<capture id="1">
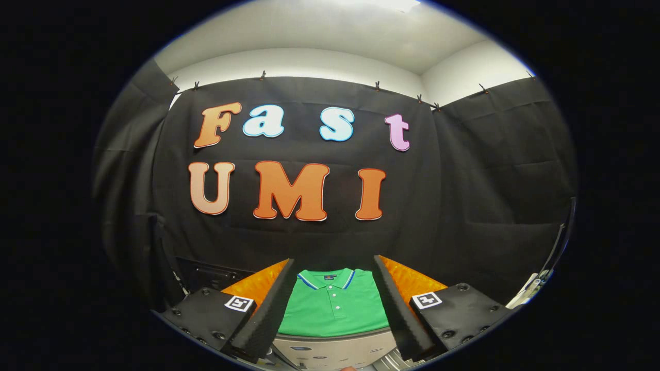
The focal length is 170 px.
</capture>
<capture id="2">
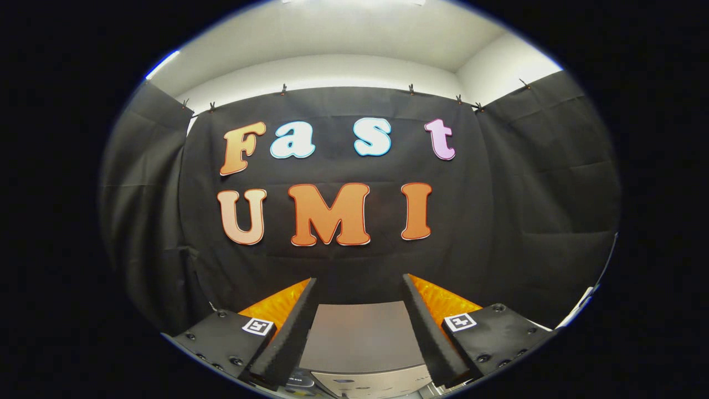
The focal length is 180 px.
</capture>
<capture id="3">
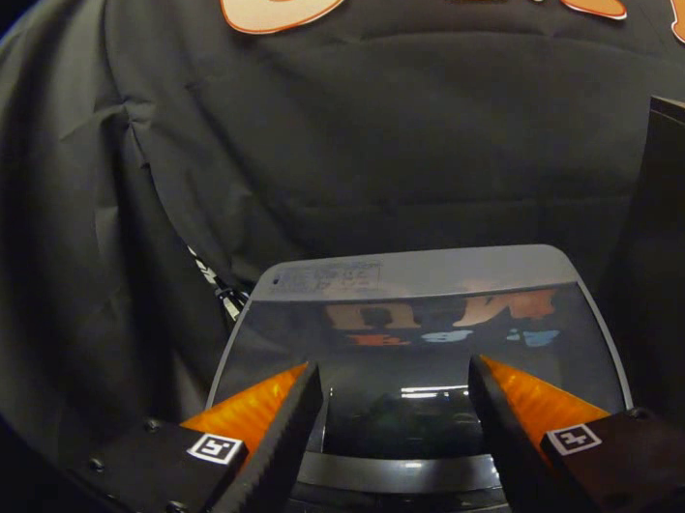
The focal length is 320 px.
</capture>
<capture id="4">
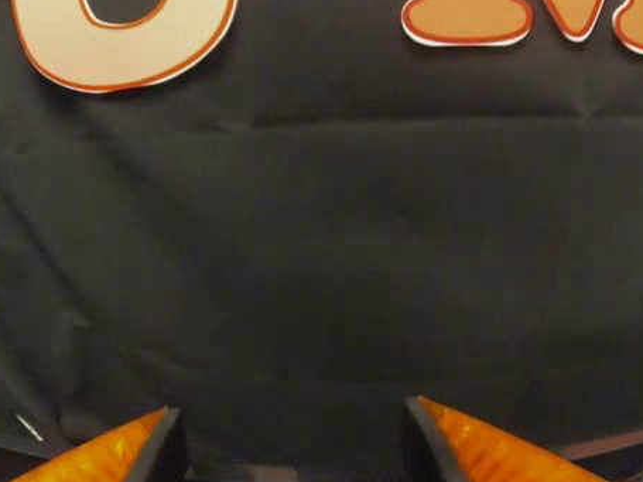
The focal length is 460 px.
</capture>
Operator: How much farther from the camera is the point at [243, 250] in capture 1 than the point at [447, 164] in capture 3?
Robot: 0.20 m.
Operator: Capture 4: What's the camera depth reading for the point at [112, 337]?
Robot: 0.61 m.
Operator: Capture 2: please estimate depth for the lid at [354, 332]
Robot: 0.36 m.
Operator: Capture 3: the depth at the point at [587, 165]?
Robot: 0.45 m.
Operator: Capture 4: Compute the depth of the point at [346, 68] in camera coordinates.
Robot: 0.38 m.
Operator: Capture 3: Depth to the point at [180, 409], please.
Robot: 0.67 m.
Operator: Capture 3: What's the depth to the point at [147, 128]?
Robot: 0.54 m.
